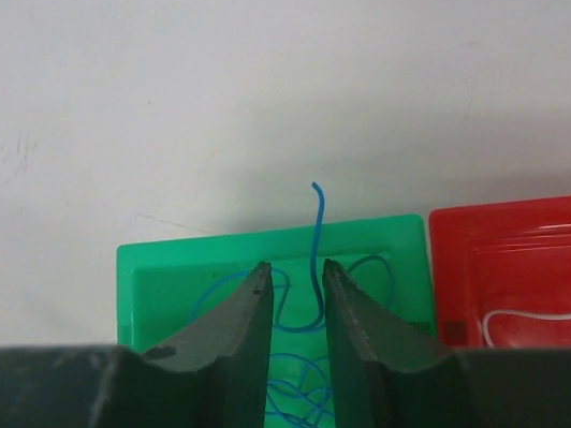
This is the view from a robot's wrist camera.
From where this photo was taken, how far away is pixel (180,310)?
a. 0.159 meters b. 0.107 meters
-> a
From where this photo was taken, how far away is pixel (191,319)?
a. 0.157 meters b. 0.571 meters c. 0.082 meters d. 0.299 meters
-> a
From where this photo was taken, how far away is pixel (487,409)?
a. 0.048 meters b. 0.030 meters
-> b
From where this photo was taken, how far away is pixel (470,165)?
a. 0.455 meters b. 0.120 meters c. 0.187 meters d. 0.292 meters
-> c
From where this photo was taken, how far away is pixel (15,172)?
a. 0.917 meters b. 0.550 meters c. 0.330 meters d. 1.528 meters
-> c
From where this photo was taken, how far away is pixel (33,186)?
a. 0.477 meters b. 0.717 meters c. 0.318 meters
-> c
